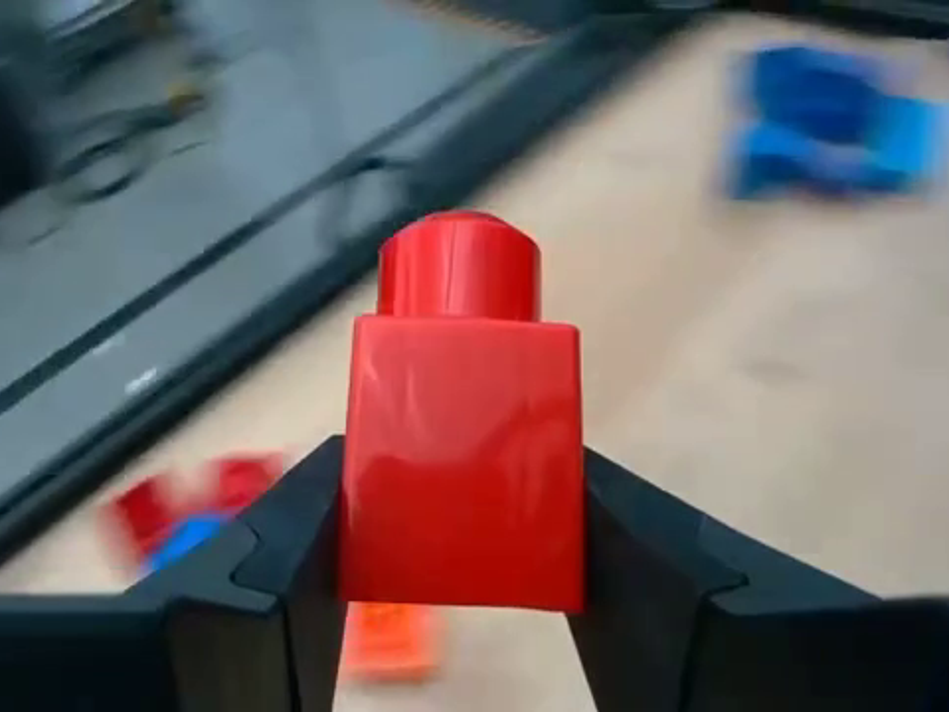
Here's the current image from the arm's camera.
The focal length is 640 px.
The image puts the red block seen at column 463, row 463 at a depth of eight centimetres.
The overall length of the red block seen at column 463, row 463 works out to five centimetres.
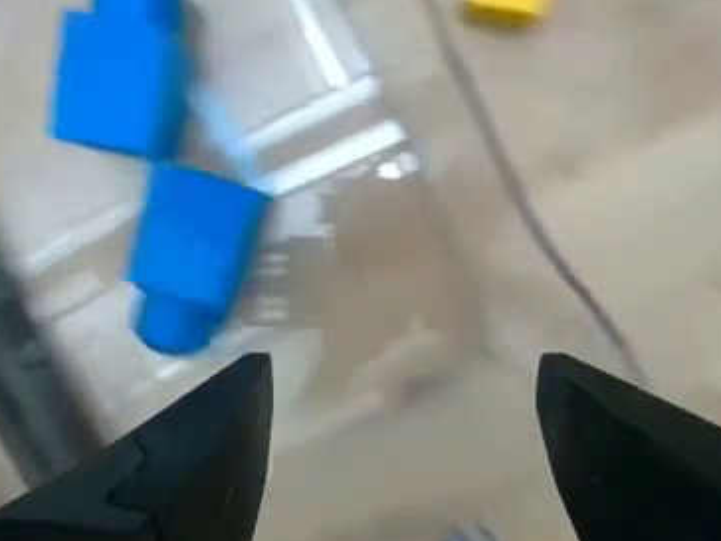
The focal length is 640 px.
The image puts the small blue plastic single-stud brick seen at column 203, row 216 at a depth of nineteen centimetres.
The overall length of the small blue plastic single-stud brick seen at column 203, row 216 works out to six centimetres.
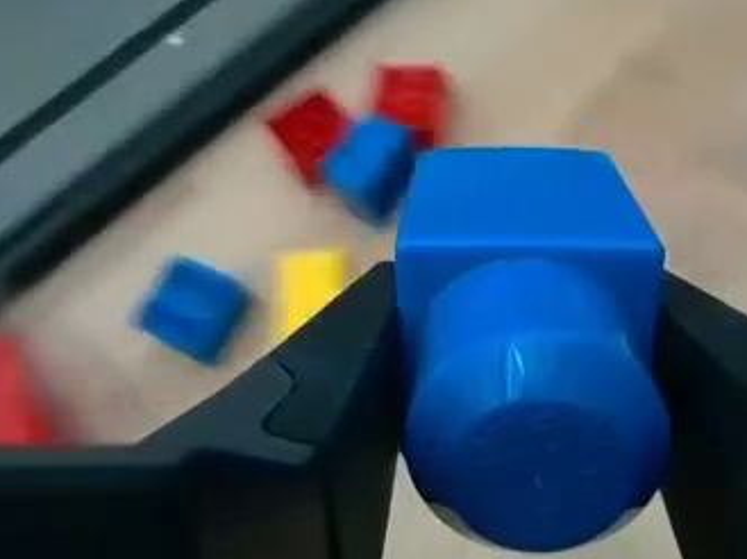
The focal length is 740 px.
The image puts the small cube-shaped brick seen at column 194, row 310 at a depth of twenty-eight centimetres.
